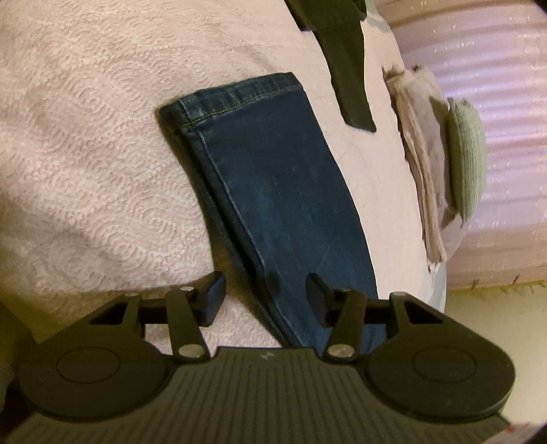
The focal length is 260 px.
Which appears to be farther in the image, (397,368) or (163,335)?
(163,335)

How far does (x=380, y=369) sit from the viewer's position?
53 millimetres

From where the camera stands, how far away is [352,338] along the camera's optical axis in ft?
0.223

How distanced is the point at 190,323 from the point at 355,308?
0.057m

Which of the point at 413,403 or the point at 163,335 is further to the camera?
the point at 163,335

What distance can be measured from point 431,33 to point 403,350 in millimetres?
1855

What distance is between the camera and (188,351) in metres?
0.062

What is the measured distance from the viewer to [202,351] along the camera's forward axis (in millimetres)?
62

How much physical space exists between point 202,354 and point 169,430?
27 mm

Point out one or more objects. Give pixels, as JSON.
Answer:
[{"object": "hem", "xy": [236, 99]}]

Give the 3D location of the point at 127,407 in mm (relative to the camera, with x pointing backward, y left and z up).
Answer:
(-38, 32, -40)

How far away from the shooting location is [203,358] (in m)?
0.060

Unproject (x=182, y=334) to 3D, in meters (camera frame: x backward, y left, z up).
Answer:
(-0.069, 0.028, -0.033)

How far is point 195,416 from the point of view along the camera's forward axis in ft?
0.133

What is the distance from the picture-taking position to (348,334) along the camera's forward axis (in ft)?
0.230

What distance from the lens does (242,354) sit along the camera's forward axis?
2.45 inches

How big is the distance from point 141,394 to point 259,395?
1.09 inches
